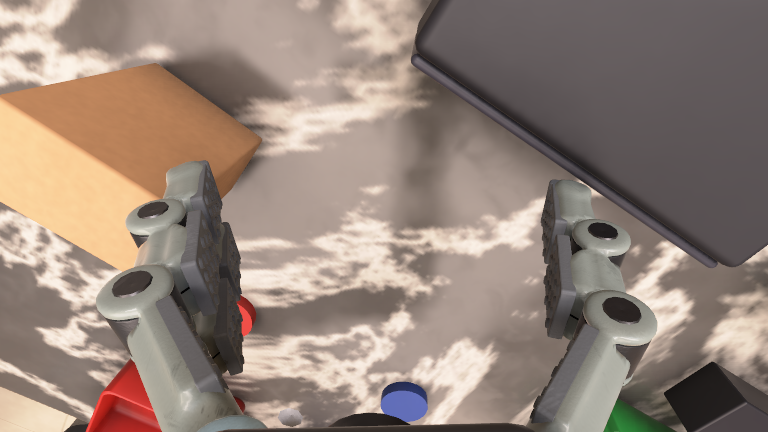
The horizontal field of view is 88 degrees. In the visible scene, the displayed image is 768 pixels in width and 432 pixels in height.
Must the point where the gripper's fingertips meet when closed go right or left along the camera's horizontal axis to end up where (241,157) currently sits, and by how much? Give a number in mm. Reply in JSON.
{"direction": "left", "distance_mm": 86}

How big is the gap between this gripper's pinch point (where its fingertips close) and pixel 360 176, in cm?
13.4

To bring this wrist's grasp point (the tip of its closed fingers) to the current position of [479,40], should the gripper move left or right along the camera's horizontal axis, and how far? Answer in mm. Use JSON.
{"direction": "right", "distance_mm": 27}

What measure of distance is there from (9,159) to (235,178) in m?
0.117

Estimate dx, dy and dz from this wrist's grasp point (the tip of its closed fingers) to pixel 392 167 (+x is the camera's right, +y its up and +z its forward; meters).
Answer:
(0.005, 0.030, 0.126)

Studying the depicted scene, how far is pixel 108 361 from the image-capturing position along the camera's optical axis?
0.390m

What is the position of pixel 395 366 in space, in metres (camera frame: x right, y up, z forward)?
(0.010, -0.137, 0.361)

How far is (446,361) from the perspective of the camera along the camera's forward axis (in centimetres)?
35.2

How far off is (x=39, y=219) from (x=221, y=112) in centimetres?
11.6

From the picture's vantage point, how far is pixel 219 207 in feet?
0.445

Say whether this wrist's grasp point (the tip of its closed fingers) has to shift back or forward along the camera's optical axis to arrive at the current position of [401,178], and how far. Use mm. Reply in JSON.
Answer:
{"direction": "forward", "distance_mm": 129}

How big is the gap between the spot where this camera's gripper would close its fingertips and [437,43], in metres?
0.058

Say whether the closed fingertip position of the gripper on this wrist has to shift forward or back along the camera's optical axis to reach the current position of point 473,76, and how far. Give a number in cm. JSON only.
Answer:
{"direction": "back", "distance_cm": 2.8}

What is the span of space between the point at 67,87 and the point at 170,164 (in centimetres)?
5.6

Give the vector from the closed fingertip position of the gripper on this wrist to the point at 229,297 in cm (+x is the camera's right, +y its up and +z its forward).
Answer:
(-4.8, -2.8, -2.4)

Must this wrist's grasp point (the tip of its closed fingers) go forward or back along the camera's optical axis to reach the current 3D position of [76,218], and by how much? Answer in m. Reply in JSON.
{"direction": "forward", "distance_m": 0.033}

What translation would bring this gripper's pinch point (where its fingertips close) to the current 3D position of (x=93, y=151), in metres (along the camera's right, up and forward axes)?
(-0.123, 0.024, 0.021)

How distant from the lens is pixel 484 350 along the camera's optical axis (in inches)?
13.49

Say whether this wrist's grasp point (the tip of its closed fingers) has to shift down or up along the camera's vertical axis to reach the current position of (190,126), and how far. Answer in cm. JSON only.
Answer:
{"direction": "up", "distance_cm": 4.7}

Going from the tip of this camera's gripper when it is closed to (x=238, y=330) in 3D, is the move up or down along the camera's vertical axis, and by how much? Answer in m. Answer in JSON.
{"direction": "down", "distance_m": 0.038}
